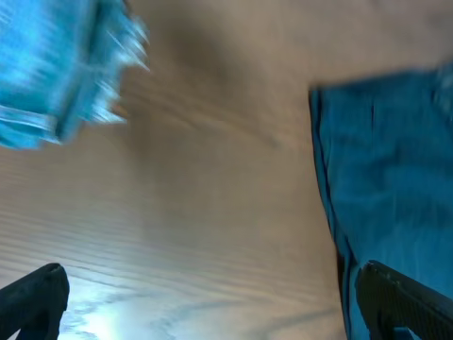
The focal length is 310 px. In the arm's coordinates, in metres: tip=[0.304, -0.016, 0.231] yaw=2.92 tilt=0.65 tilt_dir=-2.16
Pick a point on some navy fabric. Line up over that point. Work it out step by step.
Navy fabric: at (412, 127)
Where the gripper would land: (151, 232)
Gap right in the picture ≈ 0.330 m
Gap up in the picture ≈ 0.134 m
Picture right, in the arm's axes = (cos(yaw), sin(yaw)) = (cos(2.92), sin(2.92)) = (-0.976, 0.220)
Picture up, in the arm's axes = (-sin(yaw), cos(yaw)) = (-0.220, -0.976)
Move = gap right × picture right + gap up × picture up = 0.330 × (-0.976, 0.220) + 0.134 × (-0.220, -0.976) = (-0.352, -0.058) m
Target = tip + move = (0.304, -0.016) + (-0.352, -0.058) = (-0.048, -0.074) m
Distance to move = √((-0.352)² + (-0.058)²) = 0.357 m
Lined up before the move (within 0.02 m)? 0.357 ≥ 0.02, so no
